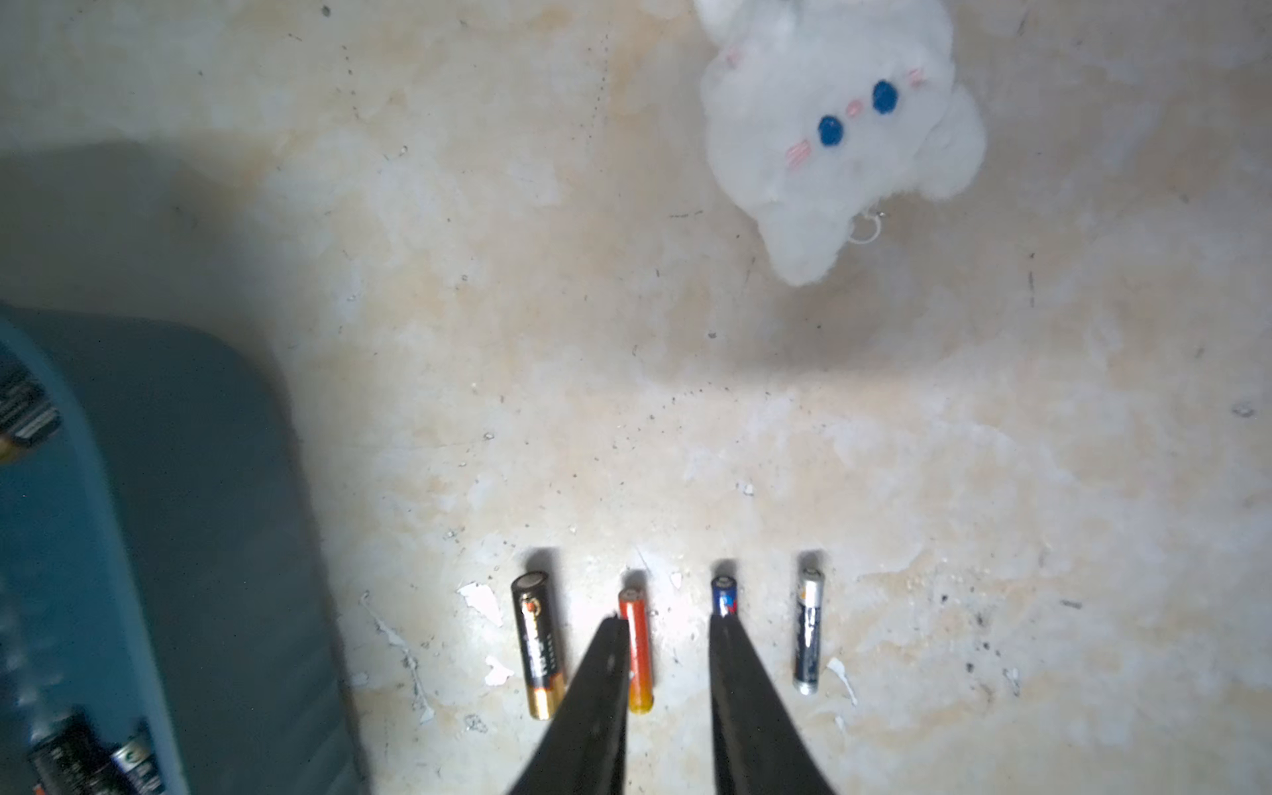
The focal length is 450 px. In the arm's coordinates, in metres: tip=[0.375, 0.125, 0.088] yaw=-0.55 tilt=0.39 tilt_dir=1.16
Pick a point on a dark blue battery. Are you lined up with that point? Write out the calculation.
Dark blue battery: pixel (722, 586)
Spot straight below the gripper: (672, 519)
Gap right in the picture ~ 0.018 m
Gap up in the picture ~ -0.020 m
Picture right, in the arm's axes = (cos(yaw), sin(yaw)) = (cos(-0.55), sin(-0.55)) = (0.853, -0.523)
Picture up, in the arm's axes = (-sin(yaw), cos(yaw)) = (0.523, 0.853)
Move = gap right * picture right + gap up * picture up = 0.018 * (0.853, -0.523) + (-0.020) * (0.523, 0.853) = (0.005, -0.026) m
Target = tip + move = (0.375, 0.125) + (0.005, -0.026) = (0.380, 0.099) m
Length of the move = sqrt(0.005**2 + (-0.026)**2) = 0.026 m
Lined up (within 0.02 m)? 0.026 >= 0.02, so no
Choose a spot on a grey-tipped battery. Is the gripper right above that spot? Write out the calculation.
Grey-tipped battery: pixel (810, 578)
Spot straight below the gripper: (672, 519)
Gap right in the picture ~ 0.050 m
Gap up in the picture ~ -0.017 m
Picture right, in the arm's axes = (cos(yaw), sin(yaw)) = (cos(-0.55), sin(-0.55)) = (0.853, -0.523)
Picture up, in the arm's axes = (-sin(yaw), cos(yaw)) = (0.523, 0.853)
Move = gap right * picture right + gap up * picture up = 0.050 * (0.853, -0.523) + (-0.017) * (0.523, 0.853) = (0.034, -0.041) m
Target = tip + move = (0.375, 0.125) + (0.034, -0.041) = (0.409, 0.084) m
Length of the move = sqrt(0.034**2 + (-0.041)**2) = 0.053 m
Lined up (within 0.02 m)? 0.053 >= 0.02, so no
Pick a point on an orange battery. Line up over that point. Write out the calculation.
Orange battery: pixel (629, 597)
Spot straight below the gripper: (672, 519)
Gap right in the picture ~ -0.016 m
Gap up in the picture ~ -0.026 m
Picture right, in the arm's axes = (cos(yaw), sin(yaw)) = (cos(-0.55), sin(-0.55)) = (0.853, -0.523)
Picture up, in the arm's axes = (-sin(yaw), cos(yaw)) = (0.523, 0.853)
Move = gap right * picture right + gap up * picture up = -0.016 * (0.853, -0.523) + (-0.026) * (0.523, 0.853) = (-0.027, -0.014) m
Target = tip + move = (0.375, 0.125) + (-0.027, -0.014) = (0.348, 0.111) m
Length of the move = sqrt((-0.027)**2 + (-0.014)**2) = 0.030 m
Already lined up (within 0.02 m)? 0.030 >= 0.02, so no
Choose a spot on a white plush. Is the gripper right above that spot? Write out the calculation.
White plush: pixel (801, 64)
Spot straight below the gripper: (672, 519)
Gap right in the picture ~ 0.032 m
Gap up in the picture ~ 0.128 m
Picture right, in the arm's axes = (cos(yaw), sin(yaw)) = (cos(-0.55), sin(-0.55)) = (0.853, -0.523)
Picture up, in the arm's axes = (-sin(yaw), cos(yaw)) = (0.523, 0.853)
Move = gap right * picture right + gap up * picture up = 0.032 * (0.853, -0.523) + 0.128 * (0.523, 0.853) = (0.094, 0.092) m
Target = tip + move = (0.375, 0.125) + (0.094, 0.092) = (0.469, 0.217) m
Length of the move = sqrt(0.094**2 + 0.092**2) = 0.132 m
Lined up (within 0.02 m)? 0.132 >= 0.02, so no
